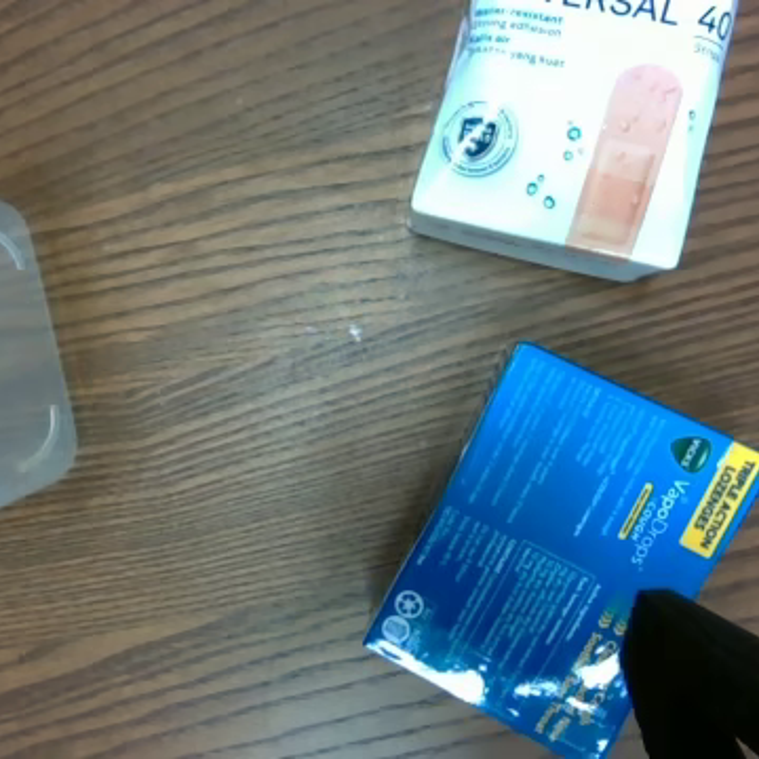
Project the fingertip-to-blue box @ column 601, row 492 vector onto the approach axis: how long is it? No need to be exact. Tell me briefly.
About 10 cm.
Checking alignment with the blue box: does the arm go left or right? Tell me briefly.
right
